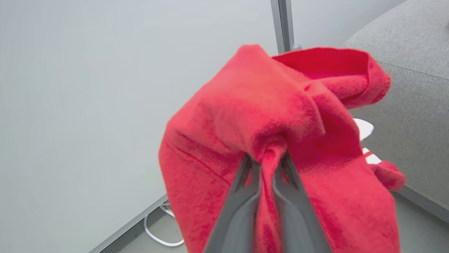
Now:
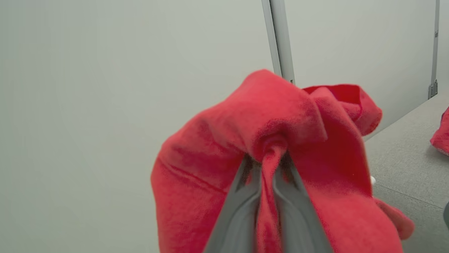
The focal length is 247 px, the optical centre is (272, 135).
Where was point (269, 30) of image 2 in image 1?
out of view
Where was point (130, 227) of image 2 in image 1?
[88, 122]
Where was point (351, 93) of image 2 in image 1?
moved
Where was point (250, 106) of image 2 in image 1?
moved
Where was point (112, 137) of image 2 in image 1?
out of view
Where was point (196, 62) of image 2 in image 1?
out of view
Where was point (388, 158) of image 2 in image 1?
[400, 34]
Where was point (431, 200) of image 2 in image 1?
out of view
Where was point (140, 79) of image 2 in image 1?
out of view
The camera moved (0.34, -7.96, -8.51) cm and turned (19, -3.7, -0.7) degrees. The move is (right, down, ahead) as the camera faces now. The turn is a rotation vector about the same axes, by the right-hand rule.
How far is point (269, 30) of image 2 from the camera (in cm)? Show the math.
Match in image 1: out of view, so can't triangulate
Depth by eye ≈ 65.4 cm
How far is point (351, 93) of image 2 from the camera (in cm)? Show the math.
Match in image 1: it moved, so can't triangulate
Depth by eye ≈ 13.3 cm
